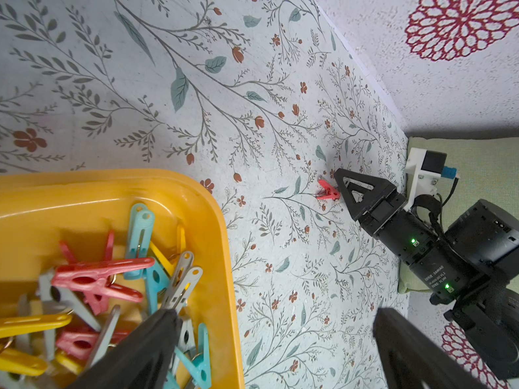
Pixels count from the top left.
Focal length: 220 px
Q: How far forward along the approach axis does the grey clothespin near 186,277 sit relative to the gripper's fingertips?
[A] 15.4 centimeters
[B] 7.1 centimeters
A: B
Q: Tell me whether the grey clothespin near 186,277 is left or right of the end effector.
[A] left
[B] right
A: A
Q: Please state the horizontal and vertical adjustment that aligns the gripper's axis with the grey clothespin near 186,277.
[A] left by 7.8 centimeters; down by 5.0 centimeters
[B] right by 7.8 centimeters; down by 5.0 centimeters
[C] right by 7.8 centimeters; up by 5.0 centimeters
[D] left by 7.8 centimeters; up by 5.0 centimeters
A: A
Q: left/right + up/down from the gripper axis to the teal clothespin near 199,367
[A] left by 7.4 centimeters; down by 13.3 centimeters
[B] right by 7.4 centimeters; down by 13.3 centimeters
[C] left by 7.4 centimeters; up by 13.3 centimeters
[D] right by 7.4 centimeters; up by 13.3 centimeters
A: A
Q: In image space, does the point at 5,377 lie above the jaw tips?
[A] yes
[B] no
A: B
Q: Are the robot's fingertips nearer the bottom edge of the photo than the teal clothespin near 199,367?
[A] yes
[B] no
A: B
